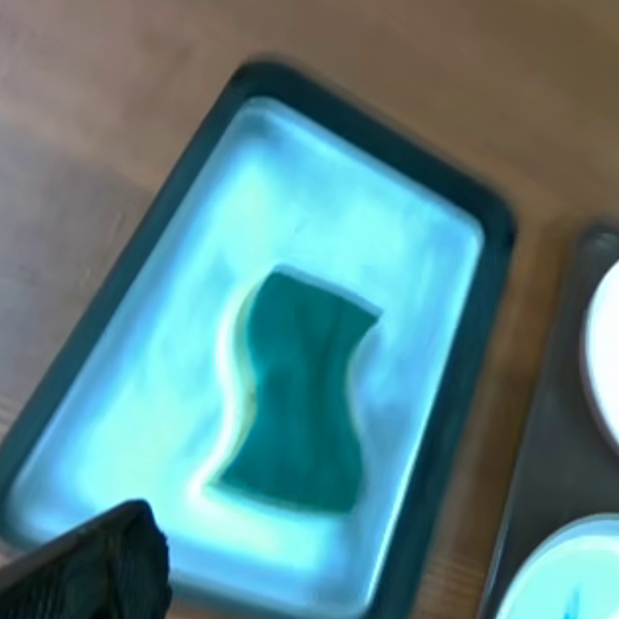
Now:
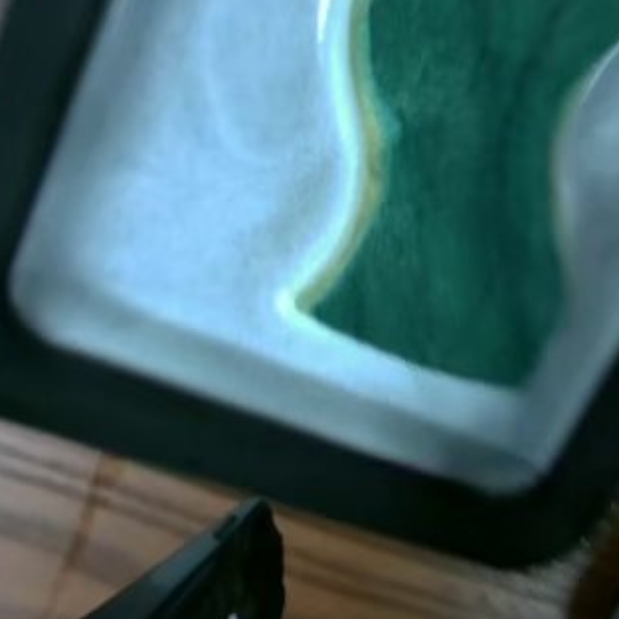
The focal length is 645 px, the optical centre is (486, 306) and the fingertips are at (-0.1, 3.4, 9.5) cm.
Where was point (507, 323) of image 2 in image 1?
[334, 474]
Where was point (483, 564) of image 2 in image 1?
out of view
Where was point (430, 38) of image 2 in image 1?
[278, 333]
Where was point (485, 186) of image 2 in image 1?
[312, 402]
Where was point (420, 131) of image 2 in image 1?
[277, 375]
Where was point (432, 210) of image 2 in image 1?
[285, 414]
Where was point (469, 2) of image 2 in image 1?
[297, 317]
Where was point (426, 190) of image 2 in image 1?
[281, 404]
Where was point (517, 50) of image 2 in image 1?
[322, 337]
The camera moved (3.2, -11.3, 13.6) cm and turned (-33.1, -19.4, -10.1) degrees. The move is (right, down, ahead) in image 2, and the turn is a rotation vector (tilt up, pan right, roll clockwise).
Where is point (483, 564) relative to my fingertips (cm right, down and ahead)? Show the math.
Same point in image 1: out of view, so can't triangulate
Depth by eye ~ 21.3 cm
Right of the camera = (x - centre x) * depth / focal length = (483 - 486) * 21.3 / 645 = -0.1 cm
Down from the camera = (y - centre y) * depth / focal length = (564 - 306) * 21.3 / 645 = 8.5 cm
Offset = (right, down, depth) - fingertips = (-0.1, 8.5, 21.3) - (-0.1, 3.4, 9.5) = (0.0, 5.1, 11.8) cm
Between the fingers? no
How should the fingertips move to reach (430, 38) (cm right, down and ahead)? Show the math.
Same point in image 1: (278, 333)
Lens distortion: small
Corrected for the turn = (278, 333) rotated by (33.1, 19.4, 10.1) degrees = (528, -93)
Disparity in y = -93 - 38 = -131 px
Pixels from centre = -93 - 306 = -399 px
Depth = (focal length * move down - pixels from centre * move ahead) / disparity = (645 * (-11.3) - (-399) * 13.6) / (-131) = (-7288.5 - (-5426.4)) / (-131) = -1862.1 / (-131) = 14.2 cm
Right of the camera = (x - centre x) * depth / focal length = (430 - 486) * 14.2 / 645 = -1.2 cm
Down from the camera = (y - centre y) * depth / focal length = (38 - 306) * 14.2 / 645 = -5.9 cm
Offset = (right, down, depth) - fingertips = (-1.2, -5.9, 14.2) - (-0.1, 3.4, 9.5) = (-1.1, -9.3, 4.7) cm
Between the fingers? no
